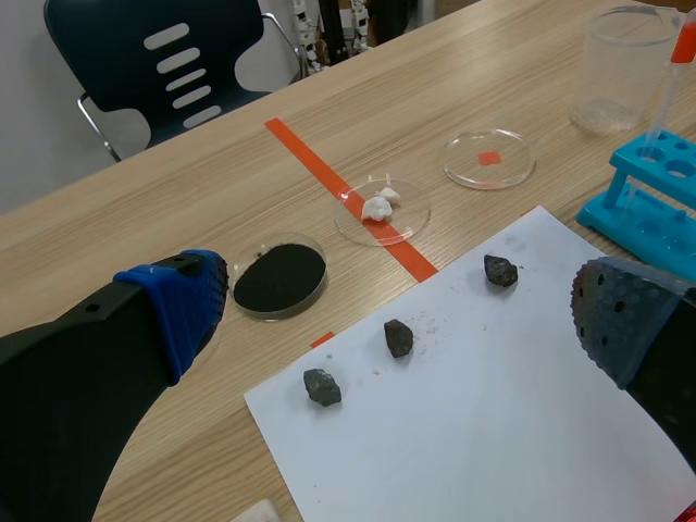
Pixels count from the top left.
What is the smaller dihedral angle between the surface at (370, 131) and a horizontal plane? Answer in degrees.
approximately 0°
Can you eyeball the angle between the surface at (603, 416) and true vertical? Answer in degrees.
approximately 90°
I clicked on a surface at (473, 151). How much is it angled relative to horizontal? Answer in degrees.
approximately 1°
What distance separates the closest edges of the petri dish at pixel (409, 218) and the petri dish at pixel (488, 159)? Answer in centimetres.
approximately 3.4 centimetres
